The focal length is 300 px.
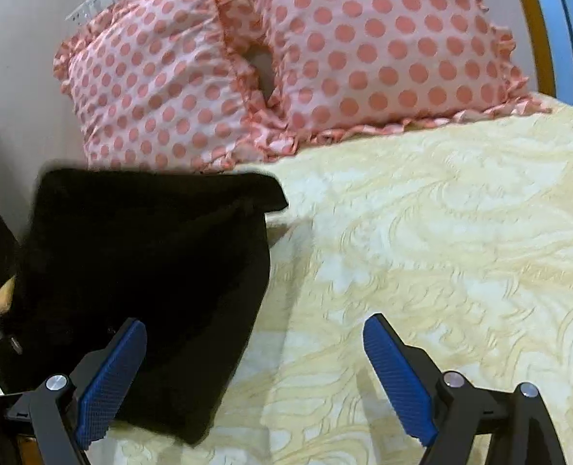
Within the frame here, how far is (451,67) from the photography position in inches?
12.84

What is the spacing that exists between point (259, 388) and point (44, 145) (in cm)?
96.9

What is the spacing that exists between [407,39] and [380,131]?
145 millimetres

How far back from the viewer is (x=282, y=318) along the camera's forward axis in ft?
0.61

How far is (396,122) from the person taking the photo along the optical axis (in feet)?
1.33

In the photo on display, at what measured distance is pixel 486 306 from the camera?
0.438ft

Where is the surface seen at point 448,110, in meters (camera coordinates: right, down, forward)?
(0.236, -0.174, 0.360)

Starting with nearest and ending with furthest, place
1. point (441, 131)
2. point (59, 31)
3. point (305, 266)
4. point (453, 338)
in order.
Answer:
1. point (453, 338)
2. point (305, 266)
3. point (441, 131)
4. point (59, 31)

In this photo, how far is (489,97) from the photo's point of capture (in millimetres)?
335

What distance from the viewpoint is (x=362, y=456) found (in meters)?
0.10

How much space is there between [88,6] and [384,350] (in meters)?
0.84

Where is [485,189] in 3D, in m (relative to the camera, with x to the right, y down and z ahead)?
(0.175, -0.037, 0.218)

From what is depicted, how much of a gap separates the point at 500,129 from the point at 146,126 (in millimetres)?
575

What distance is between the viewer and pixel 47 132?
65.4 centimetres

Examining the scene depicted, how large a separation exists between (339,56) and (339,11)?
7.0cm

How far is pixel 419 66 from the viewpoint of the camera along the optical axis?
0.34 meters

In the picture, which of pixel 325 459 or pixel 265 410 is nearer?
pixel 325 459

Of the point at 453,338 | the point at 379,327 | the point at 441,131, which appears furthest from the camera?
the point at 441,131

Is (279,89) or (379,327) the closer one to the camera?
(379,327)

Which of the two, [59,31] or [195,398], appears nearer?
[195,398]

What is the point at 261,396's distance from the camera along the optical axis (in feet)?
0.46

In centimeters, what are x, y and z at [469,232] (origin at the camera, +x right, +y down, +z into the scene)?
(13.1, -0.1, 18.6)

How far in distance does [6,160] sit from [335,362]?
1.25 m
